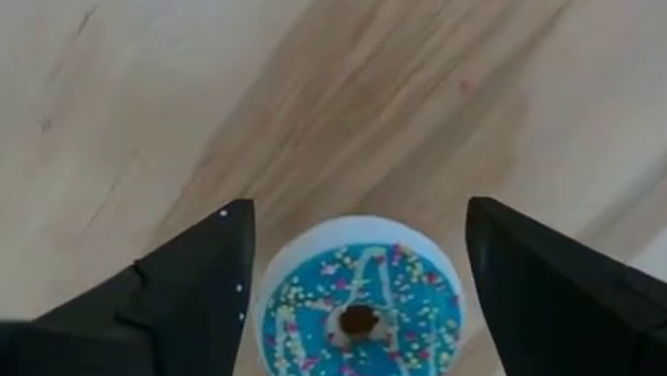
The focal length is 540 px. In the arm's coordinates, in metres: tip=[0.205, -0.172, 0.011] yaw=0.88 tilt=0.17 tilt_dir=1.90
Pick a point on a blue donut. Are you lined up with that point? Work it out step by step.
Blue donut: at (359, 322)
Spot straight below the gripper: (351, 193)
Gap right in the picture ≈ 0.000 m
Gap up in the picture ≈ -0.026 m
Picture right, in the arm's axes = (cos(yaw), sin(yaw)) = (cos(0.88), sin(0.88)) = (0.637, 0.771)
Picture up, in the arm's axes = (-sin(yaw), cos(yaw)) = (-0.771, 0.637)
Move = gap right * picture right + gap up * picture up = 0.000 * (0.637, 0.771) + (-0.026) * (-0.771, 0.637) = (0.020, -0.017) m
Target = tip + move = (0.205, -0.172) + (0.020, -0.017) = (0.225, -0.189) m
Length of the move = sqrt(0.020^2 + (-0.017)^2) = 0.026 m
Lined up (within 0.02 m)? 0.026 >= 0.02, so no
